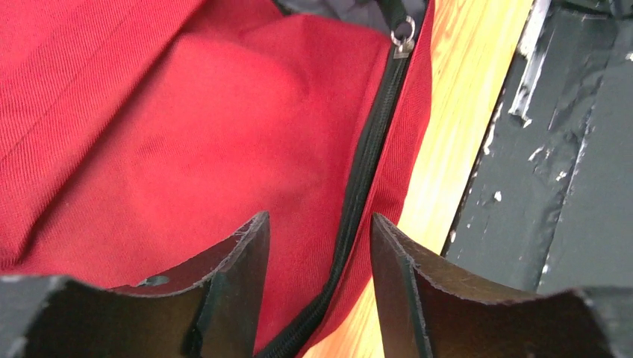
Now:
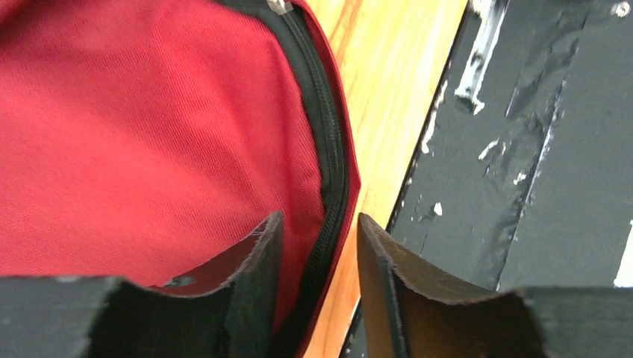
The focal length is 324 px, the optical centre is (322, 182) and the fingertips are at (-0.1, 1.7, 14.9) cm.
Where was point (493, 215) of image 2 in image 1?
[541, 202]
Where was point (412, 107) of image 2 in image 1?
[476, 120]
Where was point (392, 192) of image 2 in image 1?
[461, 181]
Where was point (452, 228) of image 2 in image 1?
[509, 211]
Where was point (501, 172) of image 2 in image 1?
[546, 171]
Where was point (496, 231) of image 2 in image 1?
[544, 214]
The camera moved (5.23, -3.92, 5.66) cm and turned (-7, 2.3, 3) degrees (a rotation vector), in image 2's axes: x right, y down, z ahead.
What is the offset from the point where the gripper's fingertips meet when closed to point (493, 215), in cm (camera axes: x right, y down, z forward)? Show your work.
In image 1: (541, 202)
Lens distortion: small
Without the rotation = (541, 202) rotated by (7, -2.3, -3) degrees = (523, 151)
Parallax in y = 151 - 215 = -64 px
Pixels from centre = 151 - 182 = -31 px
Depth = (focal length × move down - pixels from centre × move ahead) / parallax = (324 × (-3.92) - (-31) × 5.66) / (-64) = (-1270.08 - (-175.46)) / (-64) = -1094.62 / (-64) = 17.1 cm
Right of the camera = (x - centre x) × depth / focal length = (493 - 322) × 17.1 / 324 = 9.0 cm
Down from the camera = (y - centre y) × depth / focal length = (215 - 182) × 17.1 / 324 = 1.7 cm
Offset = (right, down, depth) - fingertips = (9.0, 1.7, 17.1) - (-0.1, 1.7, 14.9) = (9.1, 0.0, 2.2) cm
Is that point where the fingertips would close? no
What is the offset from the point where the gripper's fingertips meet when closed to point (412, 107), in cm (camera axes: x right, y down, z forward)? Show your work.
In image 1: (476, 120)
Lens distortion: small
Without the rotation = (476, 120) rotated by (7, -2.3, -3) degrees = (461, 71)
Parallax in x = 461 - 412 = 49 px
Pixels from centre = 461 - 322 = 139 px
Depth = (focal length × move right - pixels from centre × move ahead) / parallax = (324 × 5.23 - 139 × 5.66) / 49 = (1694.52 - 786.74) / 49 = 907.78 / 49 = 18.5 cm
Right of the camera = (x - centre x) × depth / focal length = (412 - 322) × 18.5 / 324 = 5.1 cm
Down from the camera = (y - centre y) × depth / focal length = (107 - 182) × 18.5 / 324 = -4.3 cm
Offset = (right, down, depth) - fingertips = (5.1, -4.3, 18.5) - (-0.1, 1.7, 14.9) = (5.2, -6.0, 3.6) cm
Is that point where the fingertips would close? no
